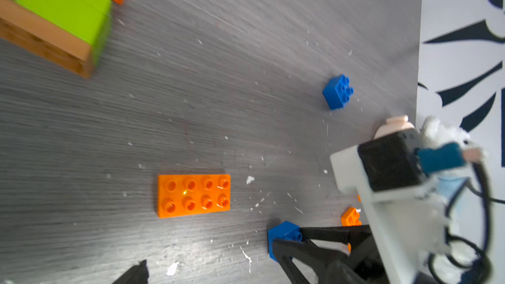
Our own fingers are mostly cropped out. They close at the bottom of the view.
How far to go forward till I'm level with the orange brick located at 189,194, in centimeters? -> Looks like 7.2 centimeters.
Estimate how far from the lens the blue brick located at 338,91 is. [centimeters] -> Its depth is about 26.7 centimeters.
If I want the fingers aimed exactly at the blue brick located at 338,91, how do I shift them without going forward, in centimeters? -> That's 14.5 centimeters right and 5.4 centimeters up.
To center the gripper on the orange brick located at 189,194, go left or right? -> I'd say left.
